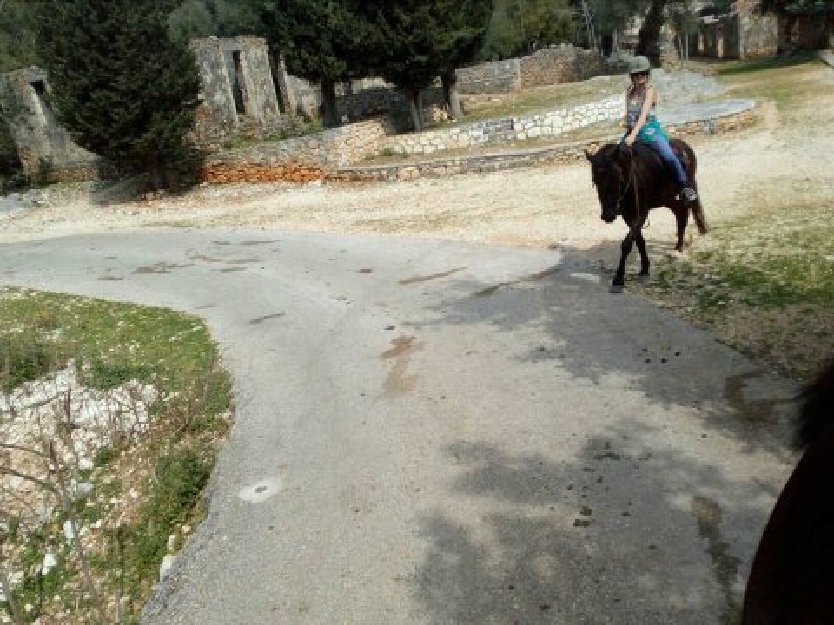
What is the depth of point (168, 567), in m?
5.059
